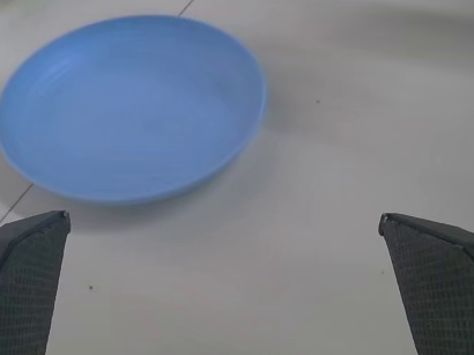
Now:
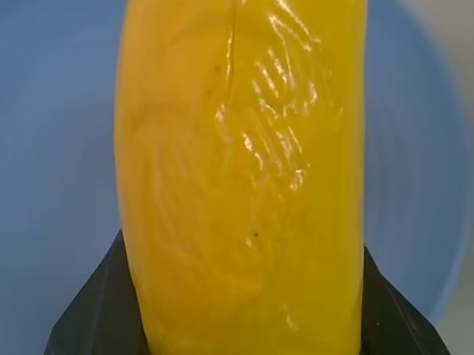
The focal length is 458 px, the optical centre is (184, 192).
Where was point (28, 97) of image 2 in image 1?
[78, 89]
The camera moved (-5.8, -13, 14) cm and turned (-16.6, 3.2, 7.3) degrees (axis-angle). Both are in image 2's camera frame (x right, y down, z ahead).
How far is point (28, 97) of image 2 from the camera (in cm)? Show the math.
Match in image 1: (78, 89)
Lens distortion: small
With the camera's turn undone = (78, 89) rotated by (16.6, -3.2, -7.3) degrees = (14, -49)
Shift in y = -49 - 97 = -146 px
Pixels from centre = -49 - 192 = -241 px
Depth = (focal length * move down - pixels from centre * move ahead) / shift = (458 * (-13) - (-241) * 14) / (-146) = (-5954 - (-3374)) / (-146) = -2580 / (-146) = 17.7 cm
